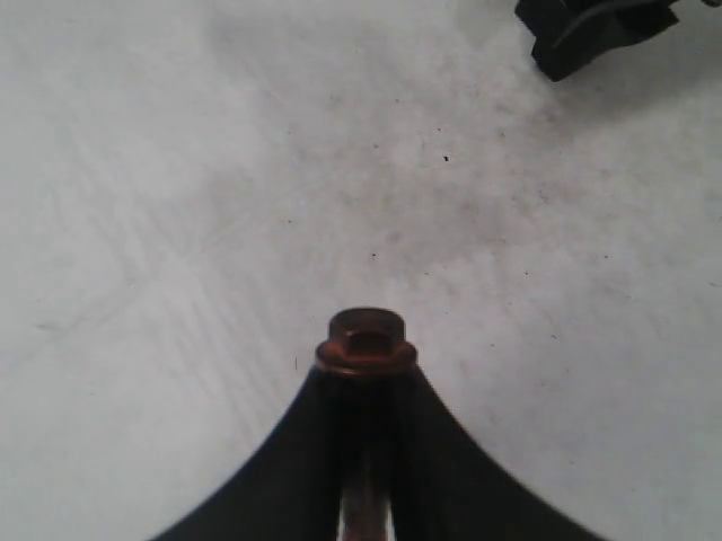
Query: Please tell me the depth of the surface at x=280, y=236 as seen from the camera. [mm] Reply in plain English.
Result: I'd say 280 mm.
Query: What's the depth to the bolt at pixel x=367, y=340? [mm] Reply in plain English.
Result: That's 104 mm.
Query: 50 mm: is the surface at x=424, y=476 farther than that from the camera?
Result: yes
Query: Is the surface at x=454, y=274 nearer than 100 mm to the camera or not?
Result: no
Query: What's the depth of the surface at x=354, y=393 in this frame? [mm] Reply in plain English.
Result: Looks like 100 mm.
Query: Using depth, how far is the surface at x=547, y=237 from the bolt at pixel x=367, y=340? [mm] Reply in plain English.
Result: It comes to 204 mm.
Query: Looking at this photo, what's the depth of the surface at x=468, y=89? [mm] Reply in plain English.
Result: Around 295 mm.
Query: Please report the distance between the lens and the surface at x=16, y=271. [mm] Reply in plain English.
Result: I'd say 274 mm.
